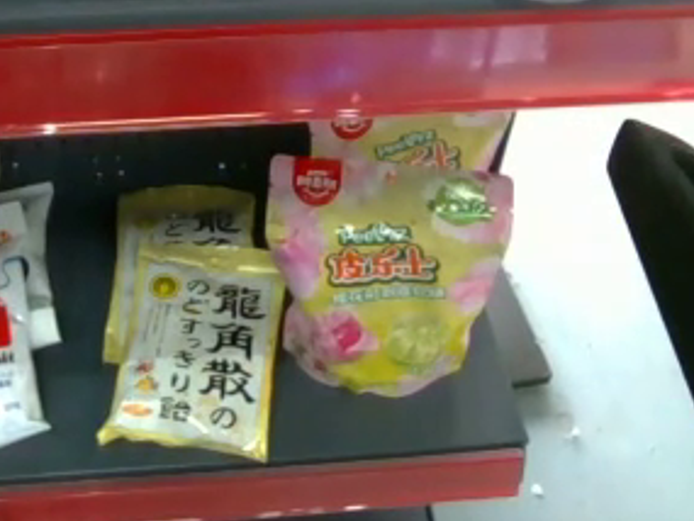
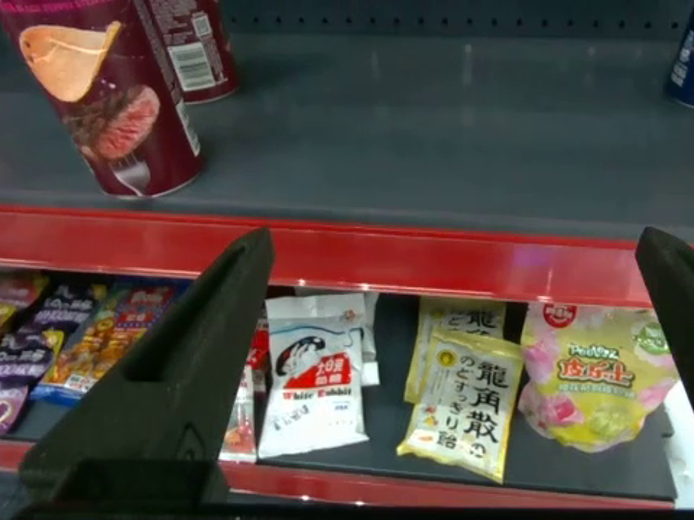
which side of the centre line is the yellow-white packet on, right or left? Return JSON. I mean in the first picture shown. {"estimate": "left"}
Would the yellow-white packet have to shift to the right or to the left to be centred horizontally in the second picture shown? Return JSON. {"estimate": "left"}
